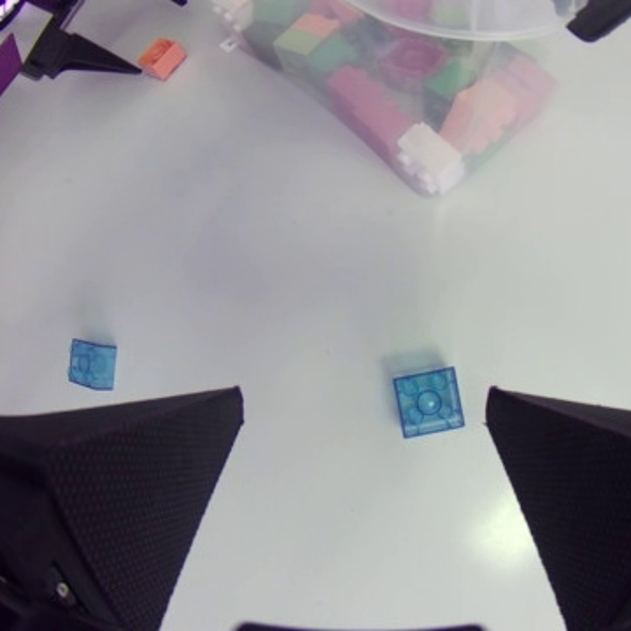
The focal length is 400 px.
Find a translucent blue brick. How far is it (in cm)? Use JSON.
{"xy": [426, 391], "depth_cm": 19.3}
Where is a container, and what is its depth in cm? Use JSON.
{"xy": [423, 69], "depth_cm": 11.2}
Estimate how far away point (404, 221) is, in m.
0.233
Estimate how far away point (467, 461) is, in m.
0.205
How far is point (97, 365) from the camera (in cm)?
22.0
